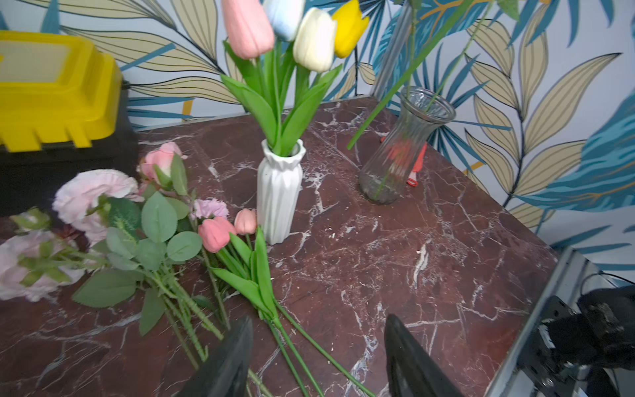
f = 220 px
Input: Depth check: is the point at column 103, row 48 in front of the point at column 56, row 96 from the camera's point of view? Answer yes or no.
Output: no
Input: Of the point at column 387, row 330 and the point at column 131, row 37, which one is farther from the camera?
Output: the point at column 131, row 37
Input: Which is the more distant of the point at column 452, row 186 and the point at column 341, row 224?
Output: the point at column 452, row 186
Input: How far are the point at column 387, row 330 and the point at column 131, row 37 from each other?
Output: 23.1 inches
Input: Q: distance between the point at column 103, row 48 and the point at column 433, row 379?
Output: 24.0 inches
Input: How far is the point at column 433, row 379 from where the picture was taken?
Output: 2.4 inches
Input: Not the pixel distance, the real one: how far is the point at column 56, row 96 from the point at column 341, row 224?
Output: 17.0 inches
